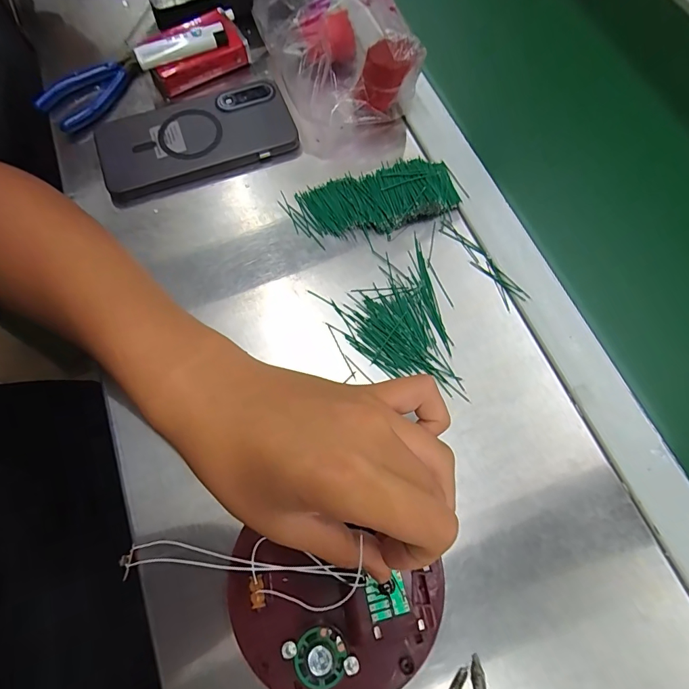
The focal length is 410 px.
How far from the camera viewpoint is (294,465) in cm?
16.5

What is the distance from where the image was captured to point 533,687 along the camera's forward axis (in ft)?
0.76

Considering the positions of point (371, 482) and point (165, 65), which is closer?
point (371, 482)

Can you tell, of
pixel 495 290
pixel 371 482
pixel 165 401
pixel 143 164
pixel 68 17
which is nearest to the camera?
pixel 371 482

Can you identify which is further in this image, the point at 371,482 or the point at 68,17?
the point at 68,17

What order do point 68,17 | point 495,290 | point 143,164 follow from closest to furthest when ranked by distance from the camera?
point 495,290, point 143,164, point 68,17

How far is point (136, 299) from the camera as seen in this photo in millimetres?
226

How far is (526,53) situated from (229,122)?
381 millimetres

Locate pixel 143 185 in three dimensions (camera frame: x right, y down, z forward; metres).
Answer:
(-0.165, -0.130, 0.336)

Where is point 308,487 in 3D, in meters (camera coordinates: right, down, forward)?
(-0.014, 0.057, 0.164)

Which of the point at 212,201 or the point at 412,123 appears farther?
the point at 412,123

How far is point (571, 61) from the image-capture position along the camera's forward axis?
1.609ft

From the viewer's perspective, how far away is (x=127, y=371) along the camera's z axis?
20.4 centimetres

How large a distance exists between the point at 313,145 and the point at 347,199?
0.254ft

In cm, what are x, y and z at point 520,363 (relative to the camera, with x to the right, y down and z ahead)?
(12.5, 1.4, 29.1)

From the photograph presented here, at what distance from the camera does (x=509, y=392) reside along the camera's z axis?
283 millimetres

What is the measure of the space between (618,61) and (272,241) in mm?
480

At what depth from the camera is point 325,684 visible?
0.22m

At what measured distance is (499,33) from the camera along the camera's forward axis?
48.6 centimetres

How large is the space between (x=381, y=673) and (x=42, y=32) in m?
0.74

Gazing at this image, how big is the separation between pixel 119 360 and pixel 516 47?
56.3cm

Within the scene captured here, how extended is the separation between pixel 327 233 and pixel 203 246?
0.10 m

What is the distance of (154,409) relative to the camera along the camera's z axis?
0.20 m
